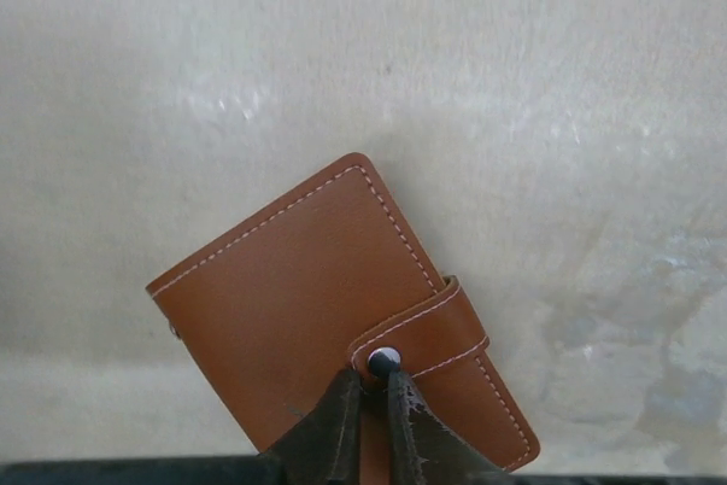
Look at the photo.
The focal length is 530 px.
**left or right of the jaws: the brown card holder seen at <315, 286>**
Left

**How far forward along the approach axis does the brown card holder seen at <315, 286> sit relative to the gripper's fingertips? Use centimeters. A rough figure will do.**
Approx. 2cm

